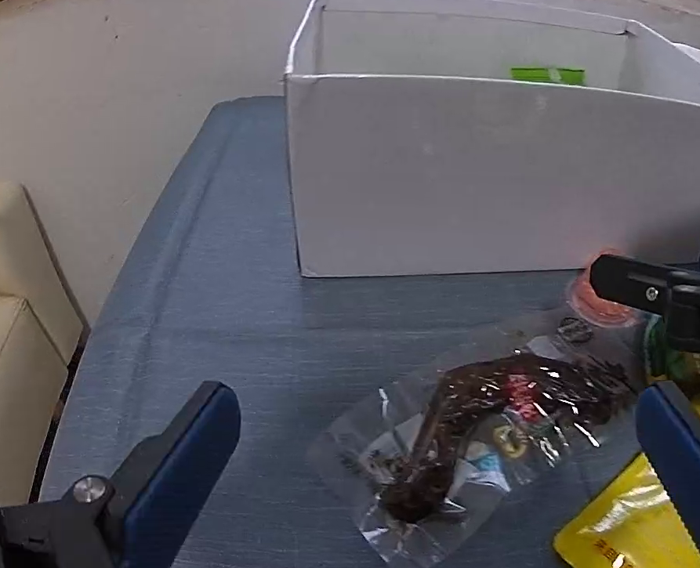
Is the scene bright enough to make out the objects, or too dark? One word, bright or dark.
Bright
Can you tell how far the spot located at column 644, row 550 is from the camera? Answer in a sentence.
From the lens, the spot located at column 644, row 550 is about 5.8 inches away.
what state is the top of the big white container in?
open, no lid on
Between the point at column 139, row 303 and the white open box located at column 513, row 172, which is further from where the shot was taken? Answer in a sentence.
Depth comparison of the white open box located at column 513, row 172 and the point at column 139, row 303: the farther is the point at column 139, row 303.
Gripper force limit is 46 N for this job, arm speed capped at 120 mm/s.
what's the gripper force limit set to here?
The gripper force limit is 46 N.
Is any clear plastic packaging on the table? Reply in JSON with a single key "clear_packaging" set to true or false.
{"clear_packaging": true}
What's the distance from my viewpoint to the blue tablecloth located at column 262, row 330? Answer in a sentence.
The estimated depth of the blue tablecloth located at column 262, row 330 from the camera is 9.8 inches.
